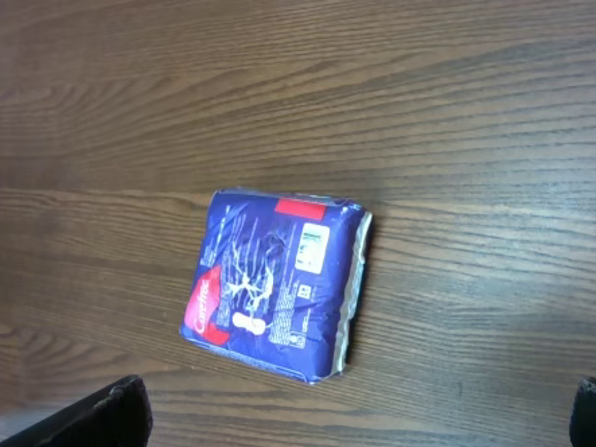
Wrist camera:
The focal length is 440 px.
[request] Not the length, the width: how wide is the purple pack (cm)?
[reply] 12.3 centimeters
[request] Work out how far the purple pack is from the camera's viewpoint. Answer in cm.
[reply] 30.4 centimeters
